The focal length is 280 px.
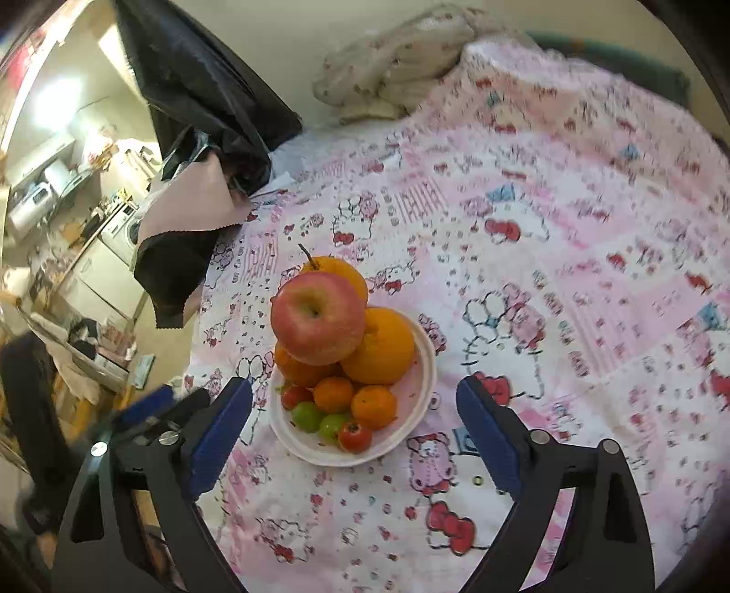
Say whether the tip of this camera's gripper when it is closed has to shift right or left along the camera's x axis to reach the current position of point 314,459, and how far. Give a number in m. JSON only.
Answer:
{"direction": "left", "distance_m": 0.039}

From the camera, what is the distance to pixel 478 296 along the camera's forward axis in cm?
31.1

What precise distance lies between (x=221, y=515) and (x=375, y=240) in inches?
18.46

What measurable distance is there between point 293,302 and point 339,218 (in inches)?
13.44

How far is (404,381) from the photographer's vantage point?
0.956 ft

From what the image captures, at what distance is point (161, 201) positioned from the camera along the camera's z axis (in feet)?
1.649

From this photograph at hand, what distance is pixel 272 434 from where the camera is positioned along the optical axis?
1.001 ft

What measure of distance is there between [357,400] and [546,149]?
56.7 cm

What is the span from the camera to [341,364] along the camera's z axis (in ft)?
0.928

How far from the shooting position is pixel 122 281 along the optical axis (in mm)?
2012

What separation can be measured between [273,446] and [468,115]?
79.5cm

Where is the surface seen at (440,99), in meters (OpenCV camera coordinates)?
(0.244, -0.569, 0.607)

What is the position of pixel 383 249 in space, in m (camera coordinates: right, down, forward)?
(0.047, -0.084, 0.433)

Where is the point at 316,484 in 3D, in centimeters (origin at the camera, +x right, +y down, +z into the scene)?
(-3.9, 19.1, 25.0)

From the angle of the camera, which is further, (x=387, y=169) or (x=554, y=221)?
(x=387, y=169)

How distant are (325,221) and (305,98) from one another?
1.167 m

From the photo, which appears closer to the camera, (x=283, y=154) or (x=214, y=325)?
(x=214, y=325)

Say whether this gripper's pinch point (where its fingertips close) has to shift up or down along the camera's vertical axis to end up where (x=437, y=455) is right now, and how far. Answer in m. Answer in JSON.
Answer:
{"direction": "down", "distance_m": 0.107}

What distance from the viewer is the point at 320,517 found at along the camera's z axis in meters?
0.224

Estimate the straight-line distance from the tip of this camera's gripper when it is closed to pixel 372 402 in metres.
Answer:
0.142

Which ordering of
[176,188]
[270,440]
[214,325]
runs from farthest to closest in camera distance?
1. [176,188]
2. [214,325]
3. [270,440]

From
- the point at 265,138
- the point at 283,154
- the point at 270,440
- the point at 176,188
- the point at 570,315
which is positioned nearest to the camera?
the point at 570,315

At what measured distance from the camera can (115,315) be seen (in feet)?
6.022

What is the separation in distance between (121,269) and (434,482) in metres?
2.972

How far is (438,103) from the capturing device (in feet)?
2.028

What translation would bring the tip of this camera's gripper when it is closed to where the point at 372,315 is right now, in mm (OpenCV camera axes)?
(18, -24, 154)

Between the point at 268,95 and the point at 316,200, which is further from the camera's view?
the point at 268,95
